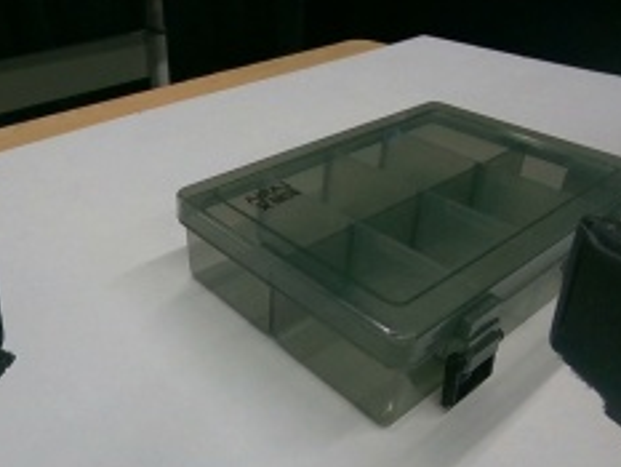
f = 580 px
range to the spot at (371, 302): 8.1 inches.
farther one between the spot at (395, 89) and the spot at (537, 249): The spot at (395, 89).
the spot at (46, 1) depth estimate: 60.1 inches.
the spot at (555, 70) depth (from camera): 24.9 inches.
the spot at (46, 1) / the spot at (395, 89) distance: 53.4 inches.
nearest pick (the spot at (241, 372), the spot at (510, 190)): The spot at (241, 372).
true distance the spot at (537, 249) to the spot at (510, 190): 2.9 inches.
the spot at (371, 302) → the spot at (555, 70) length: 20.4 inches.
